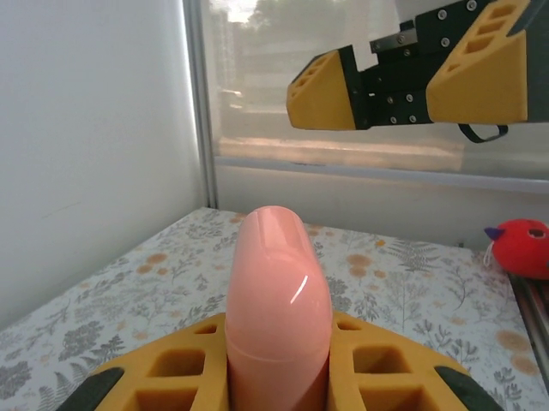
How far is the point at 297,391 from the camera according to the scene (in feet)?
0.226

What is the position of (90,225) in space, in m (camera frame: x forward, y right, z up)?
(0.661, -0.355, -0.039)

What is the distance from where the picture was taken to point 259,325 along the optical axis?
66 mm

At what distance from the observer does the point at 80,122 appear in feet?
2.004

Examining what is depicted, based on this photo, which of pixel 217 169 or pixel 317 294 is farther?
pixel 217 169

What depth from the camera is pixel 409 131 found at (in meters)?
0.750

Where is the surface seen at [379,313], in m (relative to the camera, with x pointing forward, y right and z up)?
(0.506, 0.164, -0.163)

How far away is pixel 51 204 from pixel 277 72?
0.554 m

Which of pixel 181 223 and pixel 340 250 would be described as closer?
pixel 340 250

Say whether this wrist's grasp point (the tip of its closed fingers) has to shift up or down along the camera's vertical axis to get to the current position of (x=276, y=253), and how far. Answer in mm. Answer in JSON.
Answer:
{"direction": "up", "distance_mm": 24}

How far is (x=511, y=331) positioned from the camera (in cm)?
46.2

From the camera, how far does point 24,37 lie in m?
0.510

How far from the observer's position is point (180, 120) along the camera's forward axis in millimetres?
855

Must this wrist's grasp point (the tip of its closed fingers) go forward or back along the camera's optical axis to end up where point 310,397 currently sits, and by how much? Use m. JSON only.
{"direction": "back", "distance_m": 0.023}

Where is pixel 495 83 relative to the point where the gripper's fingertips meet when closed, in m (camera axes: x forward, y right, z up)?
(0.040, 0.088, 0.084)

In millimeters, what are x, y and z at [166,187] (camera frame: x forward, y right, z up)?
(844, -260, 44)

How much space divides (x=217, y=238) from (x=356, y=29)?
1.768ft

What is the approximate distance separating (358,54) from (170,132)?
1.543 feet

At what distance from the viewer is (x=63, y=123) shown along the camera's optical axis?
583 millimetres

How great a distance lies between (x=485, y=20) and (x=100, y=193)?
682 mm

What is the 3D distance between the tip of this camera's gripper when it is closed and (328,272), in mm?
538

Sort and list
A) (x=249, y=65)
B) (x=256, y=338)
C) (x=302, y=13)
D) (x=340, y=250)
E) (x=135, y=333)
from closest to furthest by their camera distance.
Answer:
(x=256, y=338), (x=135, y=333), (x=340, y=250), (x=302, y=13), (x=249, y=65)

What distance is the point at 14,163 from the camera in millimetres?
521

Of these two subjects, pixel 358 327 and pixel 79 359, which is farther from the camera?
pixel 79 359

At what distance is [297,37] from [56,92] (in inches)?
19.69

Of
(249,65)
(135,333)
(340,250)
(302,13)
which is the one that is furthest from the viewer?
(249,65)

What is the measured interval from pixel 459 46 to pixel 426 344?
41.4 centimetres
